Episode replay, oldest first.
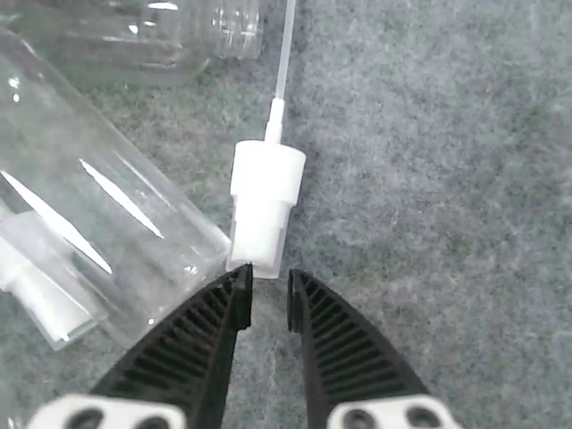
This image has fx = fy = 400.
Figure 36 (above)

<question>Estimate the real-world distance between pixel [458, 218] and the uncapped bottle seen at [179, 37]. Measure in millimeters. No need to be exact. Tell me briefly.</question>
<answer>Somewhere around 120 mm.</answer>
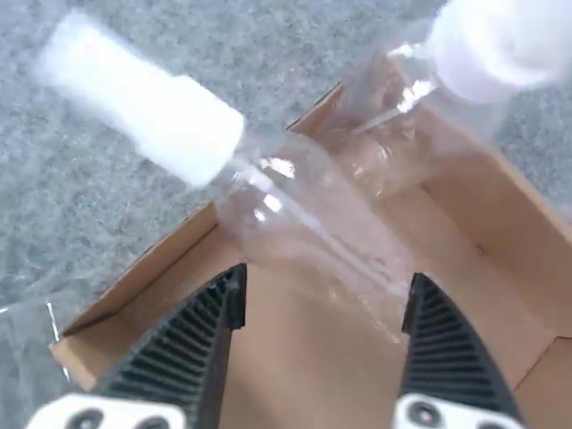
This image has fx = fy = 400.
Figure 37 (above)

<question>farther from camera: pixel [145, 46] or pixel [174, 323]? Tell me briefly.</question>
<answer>That's pixel [145, 46].</answer>
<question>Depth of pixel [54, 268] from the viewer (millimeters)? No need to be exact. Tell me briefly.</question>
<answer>Close to 178 mm.</answer>
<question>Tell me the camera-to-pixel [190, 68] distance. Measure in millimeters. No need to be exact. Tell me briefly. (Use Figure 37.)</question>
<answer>It's roughly 206 mm from the lens.</answer>
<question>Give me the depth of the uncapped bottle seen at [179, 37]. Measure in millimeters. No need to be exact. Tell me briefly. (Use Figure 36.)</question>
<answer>The uncapped bottle seen at [179, 37] sits about 149 mm away.</answer>
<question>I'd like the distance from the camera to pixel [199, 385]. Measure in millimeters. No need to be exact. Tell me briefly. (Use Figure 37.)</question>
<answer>93 mm from the camera.</answer>
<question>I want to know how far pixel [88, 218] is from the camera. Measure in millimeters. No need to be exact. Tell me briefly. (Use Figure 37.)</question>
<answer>Looks like 184 mm.</answer>
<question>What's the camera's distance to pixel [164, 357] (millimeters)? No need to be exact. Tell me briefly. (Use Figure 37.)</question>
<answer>I'd say 99 mm.</answer>
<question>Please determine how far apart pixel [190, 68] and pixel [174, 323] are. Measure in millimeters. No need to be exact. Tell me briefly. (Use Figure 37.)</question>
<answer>145 mm</answer>
